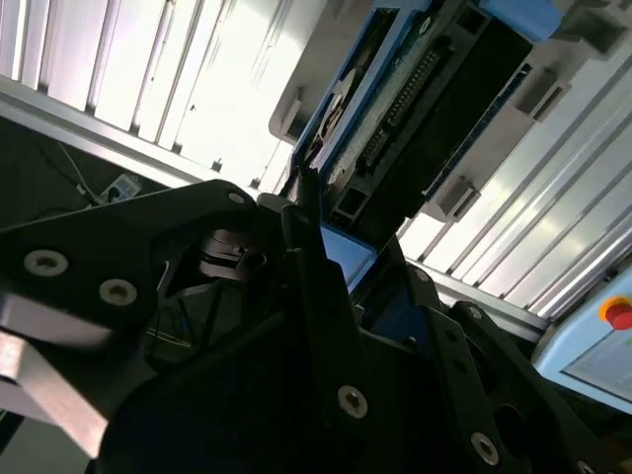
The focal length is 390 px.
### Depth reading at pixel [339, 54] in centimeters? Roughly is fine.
32 cm

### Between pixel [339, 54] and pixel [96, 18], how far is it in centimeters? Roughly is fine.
20 cm

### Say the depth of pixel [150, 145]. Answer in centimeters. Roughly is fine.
36 cm

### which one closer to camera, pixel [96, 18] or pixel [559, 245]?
pixel [96, 18]

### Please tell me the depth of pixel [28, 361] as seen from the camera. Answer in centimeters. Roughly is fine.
6 cm

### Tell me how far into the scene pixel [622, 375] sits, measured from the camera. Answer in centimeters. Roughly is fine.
49 cm

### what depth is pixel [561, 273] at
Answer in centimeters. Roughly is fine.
45 cm

